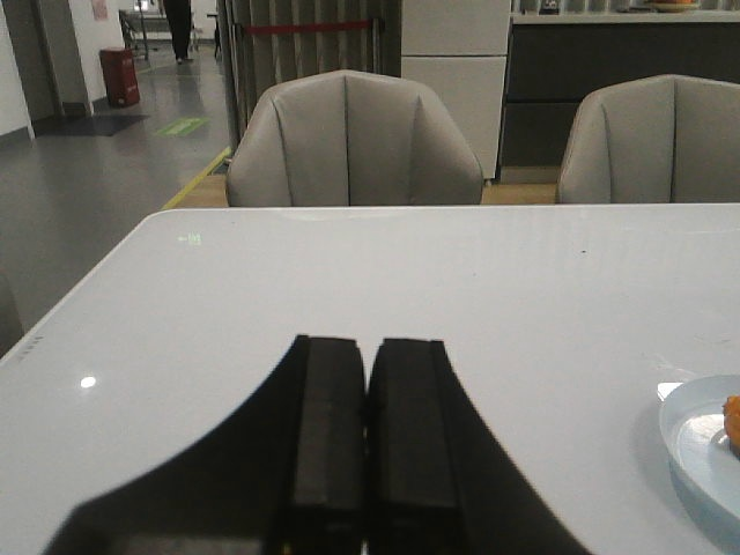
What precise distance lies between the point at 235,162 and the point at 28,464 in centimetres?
74.0

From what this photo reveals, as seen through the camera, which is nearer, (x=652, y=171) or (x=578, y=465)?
(x=578, y=465)

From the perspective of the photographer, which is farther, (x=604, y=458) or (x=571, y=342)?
(x=571, y=342)

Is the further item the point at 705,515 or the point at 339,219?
the point at 339,219

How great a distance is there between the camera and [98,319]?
61.0 centimetres

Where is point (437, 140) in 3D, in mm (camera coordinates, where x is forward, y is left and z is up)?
(1115, -131, 219)

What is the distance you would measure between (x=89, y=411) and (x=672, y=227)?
0.771 meters

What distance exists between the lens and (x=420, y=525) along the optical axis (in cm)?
7.1

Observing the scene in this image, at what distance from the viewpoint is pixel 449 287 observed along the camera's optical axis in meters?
0.663

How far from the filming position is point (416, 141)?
3.734ft

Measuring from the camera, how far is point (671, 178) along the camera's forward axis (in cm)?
108.1

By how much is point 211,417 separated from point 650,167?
94.0 cm

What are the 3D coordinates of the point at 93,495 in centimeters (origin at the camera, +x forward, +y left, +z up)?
(38.9, 18.9, -16.6)

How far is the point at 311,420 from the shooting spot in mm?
89

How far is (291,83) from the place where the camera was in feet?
3.832

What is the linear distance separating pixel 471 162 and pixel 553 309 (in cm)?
53.1

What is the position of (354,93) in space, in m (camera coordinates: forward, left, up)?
(1.163, 0.034, 0.325)

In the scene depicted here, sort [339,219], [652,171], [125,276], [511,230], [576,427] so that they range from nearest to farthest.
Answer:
[576,427] < [125,276] < [511,230] < [339,219] < [652,171]

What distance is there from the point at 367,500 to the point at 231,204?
1.037 m

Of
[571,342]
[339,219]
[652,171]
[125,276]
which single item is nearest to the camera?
[571,342]

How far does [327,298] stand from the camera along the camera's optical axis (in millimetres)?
642

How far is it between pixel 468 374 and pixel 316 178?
0.736 meters

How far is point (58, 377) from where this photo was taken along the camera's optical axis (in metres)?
0.516
